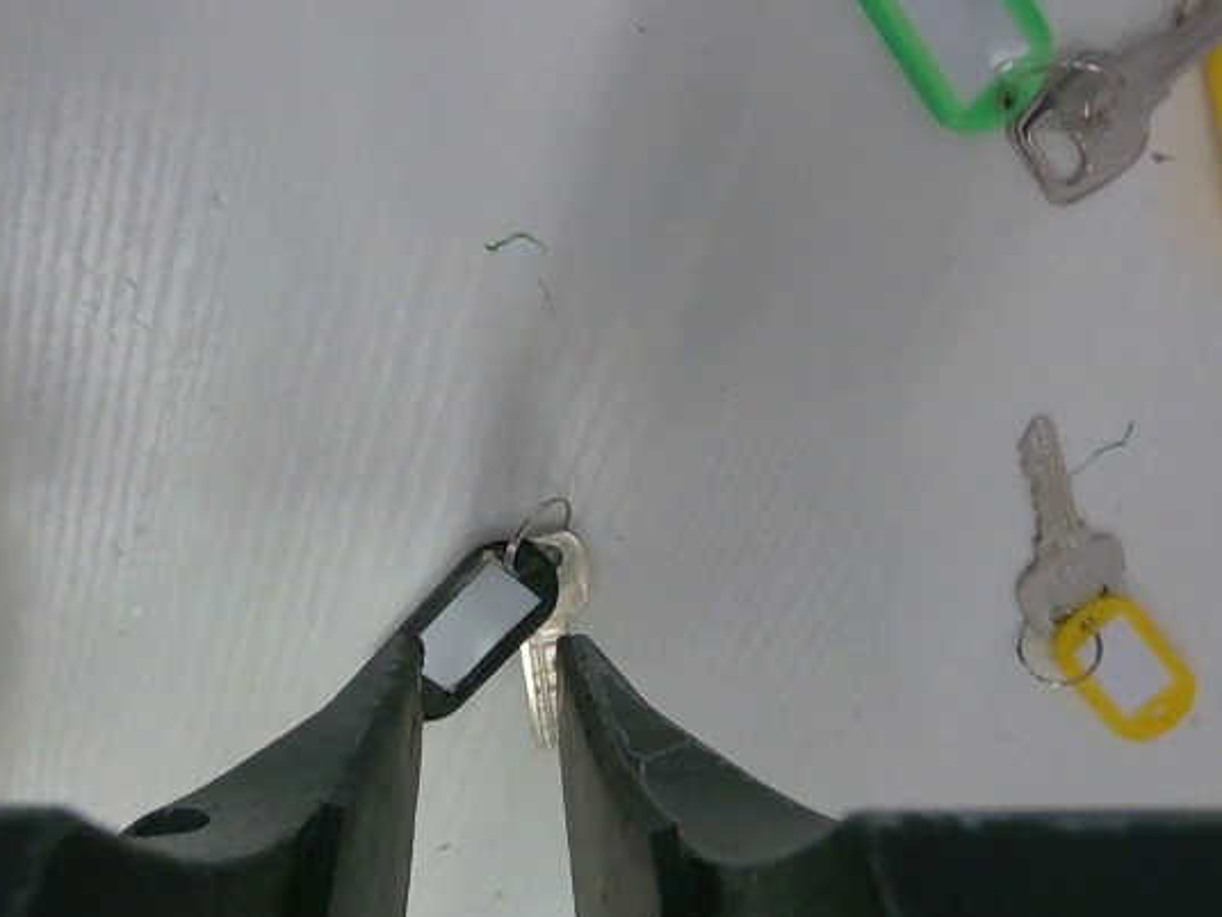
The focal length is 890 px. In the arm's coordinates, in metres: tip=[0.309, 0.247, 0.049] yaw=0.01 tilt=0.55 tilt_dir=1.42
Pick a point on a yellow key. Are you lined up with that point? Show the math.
Yellow key: at (1122, 667)
Spot straight below the gripper: (473, 572)
Gap right in the picture ≈ 0.156 m
Gap up in the picture ≈ -0.031 m
Picture right, in the arm's axes = (cos(yaw), sin(yaw)) = (cos(0.01), sin(0.01)) = (1.000, 0.010)
Picture up, in the arm's axes = (-sin(yaw), cos(yaw)) = (-0.010, 1.000)
Move = gap right × picture right + gap up × picture up = 0.156 × (1.000, 0.010) + (-0.031) × (-0.010, 1.000) = (0.156, -0.029) m
Goal = tip + move = (0.309, 0.247) + (0.156, -0.029) = (0.465, 0.218) m
Length of the move = √(0.156² + (-0.029)²) = 0.159 m
Lined up (within 0.02 m)? 0.159 ≥ 0.02, so no
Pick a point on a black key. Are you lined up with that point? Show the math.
Black key: at (491, 619)
Spot straight below the gripper: (473, 572)
Gap right in the picture ≈ 0.004 m
Gap up in the picture ≈ -0.011 m
Picture right, in the arm's axes = (cos(yaw), sin(yaw)) = (cos(0.01), sin(0.01)) = (1.000, 0.010)
Picture up, in the arm's axes = (-sin(yaw), cos(yaw)) = (-0.010, 1.000)
Move = gap right × picture right + gap up × picture up = 0.004 × (1.000, 0.010) + (-0.011) × (-0.010, 1.000) = (0.004, -0.011) m
Goal = tip + move = (0.309, 0.247) + (0.004, -0.011) = (0.313, 0.236) m
Length of the move = √(0.004² + (-0.011)²) = 0.012 m
Lined up (within 0.02 m)? 0.012 < 0.02, so yes
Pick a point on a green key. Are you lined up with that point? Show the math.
Green key: at (958, 42)
Spot straight below the gripper: (473, 572)
Gap right in the picture ≈ 0.086 m
Gap up in the picture ≈ 0.098 m
Picture right, in the arm's axes = (cos(yaw), sin(yaw)) = (cos(0.01), sin(0.01)) = (1.000, 0.010)
Picture up, in the arm's axes = (-sin(yaw), cos(yaw)) = (-0.010, 1.000)
Move = gap right × picture right + gap up × picture up = 0.086 × (1.000, 0.010) + 0.098 × (-0.010, 1.000) = (0.085, 0.099) m
Goal = tip + move = (0.309, 0.247) + (0.085, 0.099) = (0.394, 0.346) m
Length of the move = √(0.085² + 0.099²) = 0.130 m
Lined up (within 0.02 m)? 0.130 ≥ 0.02, so no
